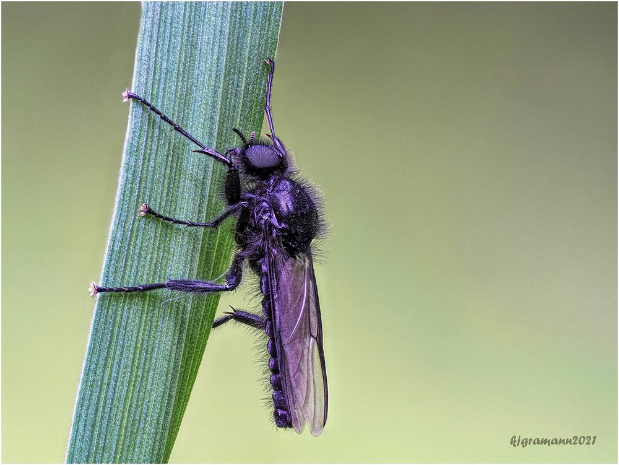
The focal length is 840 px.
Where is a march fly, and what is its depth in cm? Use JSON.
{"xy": [272, 259], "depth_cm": 2.9}
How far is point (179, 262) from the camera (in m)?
0.03
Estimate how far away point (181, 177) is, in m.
0.03
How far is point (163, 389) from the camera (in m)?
0.02
